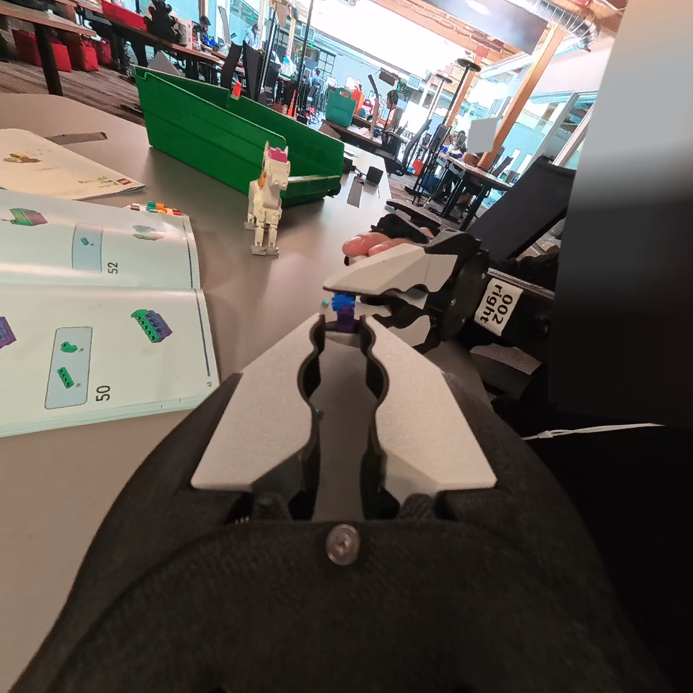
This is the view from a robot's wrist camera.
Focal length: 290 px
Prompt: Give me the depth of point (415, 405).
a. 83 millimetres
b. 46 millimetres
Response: a

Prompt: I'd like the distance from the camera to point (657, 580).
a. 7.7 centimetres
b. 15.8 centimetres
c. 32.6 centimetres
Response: b

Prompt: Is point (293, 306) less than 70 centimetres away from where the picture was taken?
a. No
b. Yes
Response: b

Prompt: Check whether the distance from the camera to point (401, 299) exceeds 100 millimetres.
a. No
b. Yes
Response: b

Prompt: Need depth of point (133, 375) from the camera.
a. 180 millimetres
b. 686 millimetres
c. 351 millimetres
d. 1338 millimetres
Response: a

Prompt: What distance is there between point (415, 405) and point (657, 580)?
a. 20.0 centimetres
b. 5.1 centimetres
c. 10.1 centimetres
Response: a

